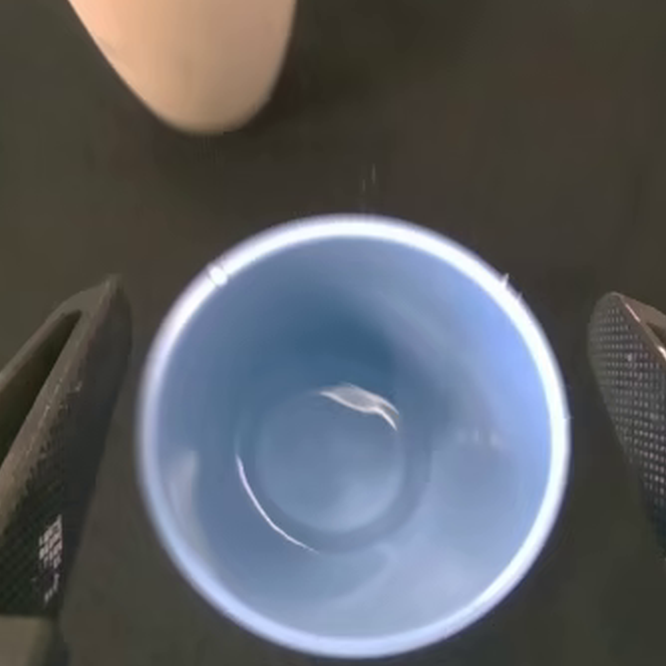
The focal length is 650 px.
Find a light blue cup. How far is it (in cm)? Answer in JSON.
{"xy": [351, 411], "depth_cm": 20.8}
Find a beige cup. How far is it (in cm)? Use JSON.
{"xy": [188, 28], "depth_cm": 17.7}
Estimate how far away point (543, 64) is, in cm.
25.5
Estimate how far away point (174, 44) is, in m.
0.18
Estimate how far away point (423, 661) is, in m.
0.21
